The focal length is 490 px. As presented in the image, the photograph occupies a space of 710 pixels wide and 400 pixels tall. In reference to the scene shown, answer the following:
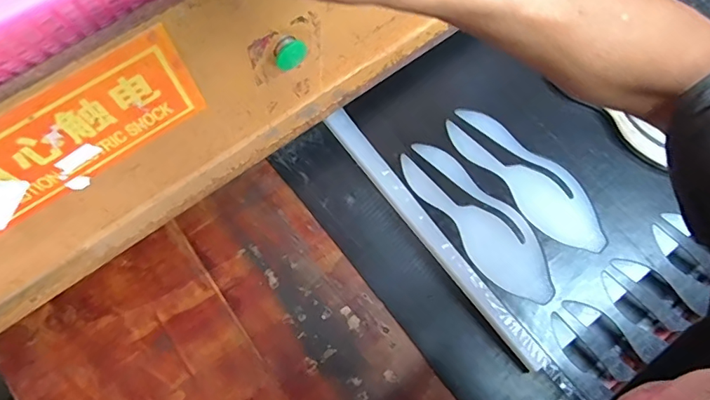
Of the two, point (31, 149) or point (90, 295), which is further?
point (90, 295)

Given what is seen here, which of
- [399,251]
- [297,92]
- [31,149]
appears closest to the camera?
[31,149]

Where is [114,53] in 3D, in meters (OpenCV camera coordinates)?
(-0.201, -0.122, 0.406)

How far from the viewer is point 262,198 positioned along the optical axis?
0.73m

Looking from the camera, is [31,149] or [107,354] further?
[107,354]

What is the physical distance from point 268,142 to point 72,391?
419 millimetres

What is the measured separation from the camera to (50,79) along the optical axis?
1.280ft

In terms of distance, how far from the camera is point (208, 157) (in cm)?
62.2

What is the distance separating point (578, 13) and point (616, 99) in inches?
3.10

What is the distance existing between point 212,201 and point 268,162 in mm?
102

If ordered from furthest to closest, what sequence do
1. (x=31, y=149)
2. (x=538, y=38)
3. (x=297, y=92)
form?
(x=297, y=92) > (x=31, y=149) > (x=538, y=38)

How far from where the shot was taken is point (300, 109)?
661mm

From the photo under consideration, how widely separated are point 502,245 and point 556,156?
6.50 inches

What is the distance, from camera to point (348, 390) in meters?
0.65

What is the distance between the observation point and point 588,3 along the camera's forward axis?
0.31 m

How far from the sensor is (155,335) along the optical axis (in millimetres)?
667

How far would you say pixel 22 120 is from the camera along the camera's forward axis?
40.1 cm

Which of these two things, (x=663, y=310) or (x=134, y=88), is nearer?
(x=134, y=88)

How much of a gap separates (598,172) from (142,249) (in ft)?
2.21

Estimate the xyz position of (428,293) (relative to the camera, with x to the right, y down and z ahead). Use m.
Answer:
(0.103, 0.132, 0.686)

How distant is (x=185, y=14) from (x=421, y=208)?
1.322ft

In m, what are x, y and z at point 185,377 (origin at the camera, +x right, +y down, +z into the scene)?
(-0.226, 0.237, 0.650)

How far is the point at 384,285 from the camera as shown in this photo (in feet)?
2.28
